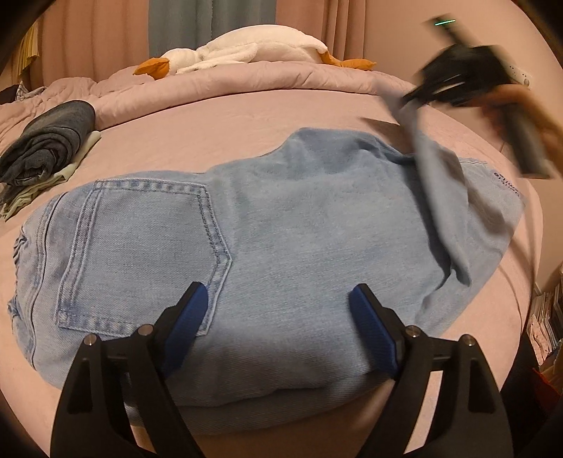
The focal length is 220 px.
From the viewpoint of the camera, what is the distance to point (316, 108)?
0.367 metres

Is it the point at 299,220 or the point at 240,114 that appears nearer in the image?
the point at 299,220

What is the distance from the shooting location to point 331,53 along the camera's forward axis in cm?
109.9

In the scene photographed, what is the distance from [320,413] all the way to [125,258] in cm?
13.6

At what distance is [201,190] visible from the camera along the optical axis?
147 mm

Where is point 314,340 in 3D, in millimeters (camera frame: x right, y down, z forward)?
(15, 51, 94)

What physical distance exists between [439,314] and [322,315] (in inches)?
3.07

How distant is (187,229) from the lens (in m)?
0.129

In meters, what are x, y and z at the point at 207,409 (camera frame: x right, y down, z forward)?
(-0.034, 0.083, 0.072)

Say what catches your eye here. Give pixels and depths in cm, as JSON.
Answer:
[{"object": "pink bed", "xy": [211, 119], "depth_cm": 31.7}]

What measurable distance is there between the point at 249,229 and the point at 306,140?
4.57 inches

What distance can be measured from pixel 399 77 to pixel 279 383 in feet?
5.441

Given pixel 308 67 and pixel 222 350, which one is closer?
pixel 222 350

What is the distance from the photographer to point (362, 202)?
0.539 ft

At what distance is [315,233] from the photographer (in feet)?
0.464

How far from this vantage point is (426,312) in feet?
0.346

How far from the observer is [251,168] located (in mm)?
174

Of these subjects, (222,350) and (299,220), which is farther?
(299,220)
